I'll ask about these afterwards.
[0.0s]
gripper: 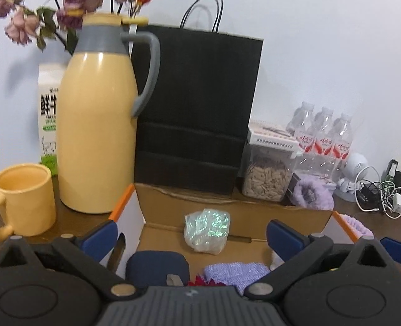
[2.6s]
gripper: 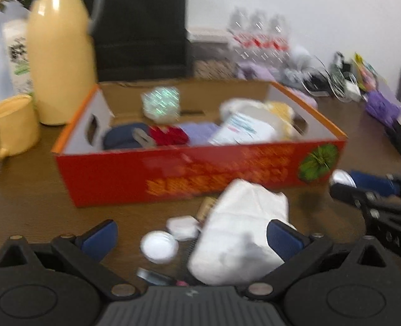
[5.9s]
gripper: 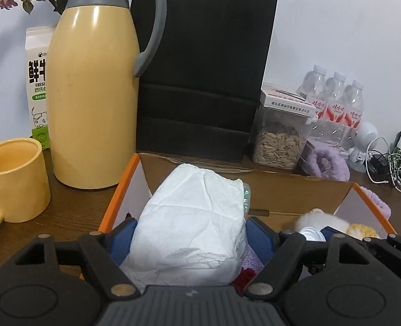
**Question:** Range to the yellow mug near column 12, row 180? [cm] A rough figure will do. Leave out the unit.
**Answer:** 20

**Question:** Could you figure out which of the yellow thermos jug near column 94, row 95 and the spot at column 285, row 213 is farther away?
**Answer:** spot at column 285, row 213

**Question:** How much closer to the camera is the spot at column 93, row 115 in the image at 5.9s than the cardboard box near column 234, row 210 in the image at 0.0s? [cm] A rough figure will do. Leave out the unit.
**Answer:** 7

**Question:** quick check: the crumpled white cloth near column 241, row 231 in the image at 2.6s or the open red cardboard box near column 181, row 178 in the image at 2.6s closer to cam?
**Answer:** crumpled white cloth

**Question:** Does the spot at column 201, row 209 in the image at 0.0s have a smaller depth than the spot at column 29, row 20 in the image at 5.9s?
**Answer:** Yes

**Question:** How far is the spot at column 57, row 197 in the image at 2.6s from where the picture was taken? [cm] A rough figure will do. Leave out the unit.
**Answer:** 25

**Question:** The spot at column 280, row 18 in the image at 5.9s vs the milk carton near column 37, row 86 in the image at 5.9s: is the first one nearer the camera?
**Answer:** No

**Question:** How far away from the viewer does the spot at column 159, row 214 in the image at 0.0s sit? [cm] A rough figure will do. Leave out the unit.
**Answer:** 35

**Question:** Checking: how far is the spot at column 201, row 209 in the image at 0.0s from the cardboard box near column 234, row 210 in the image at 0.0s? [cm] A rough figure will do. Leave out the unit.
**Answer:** 5

